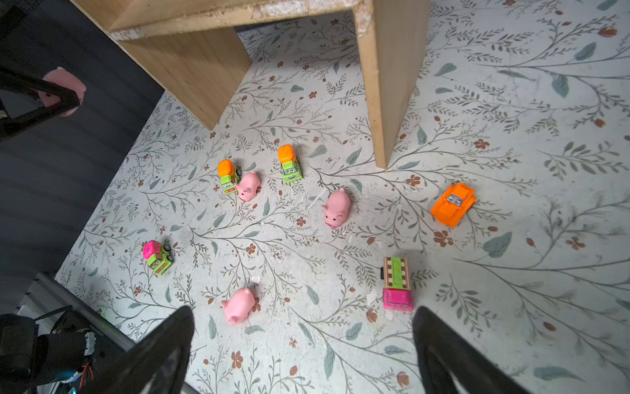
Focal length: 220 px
What distance is there between the pink-and-green flat truck @ (396,285) and the point at (114,370)? Answer in cm. Write numbers in words.
Twenty-two centimetres
What distance is there between the point at (407,62) and the point at (209,377)? Answer in cm. Write numbers in words.
Forty-four centimetres
What distance is there between the point at (86,98) and the point at (224,369)? Answer in cm. Write numbers in words.
Seventy centimetres
What distance is there between the point at (97,245) and the point at (75,256)? Answer in cm. Write numbers in words.
Seven centimetres
What depth does the camera see the pink-and-green flat truck @ (396,285) at? Answer in cm. Write numbers in words.
Twenty-two centimetres
